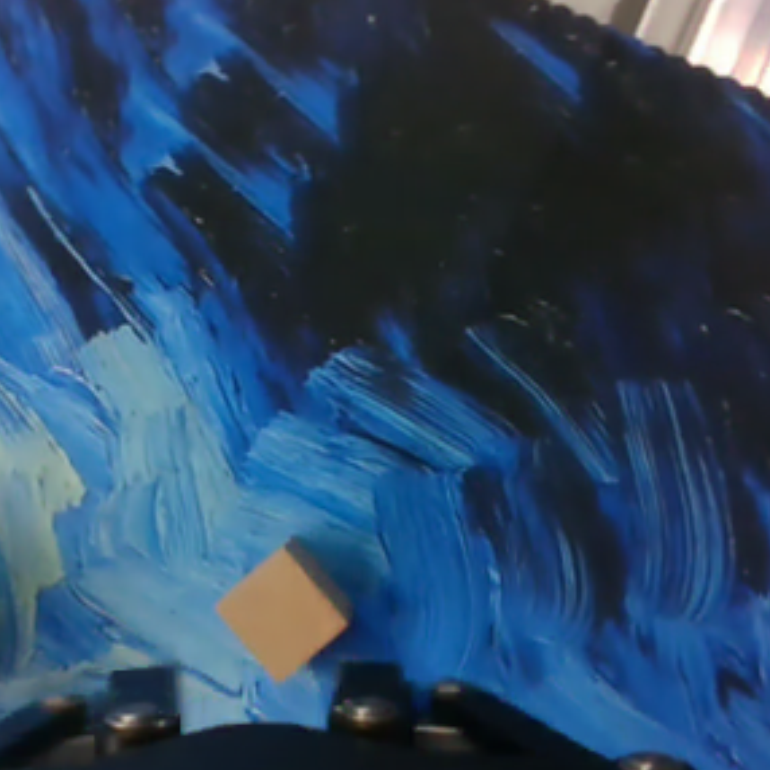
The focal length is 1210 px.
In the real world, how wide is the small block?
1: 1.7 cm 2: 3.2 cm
2
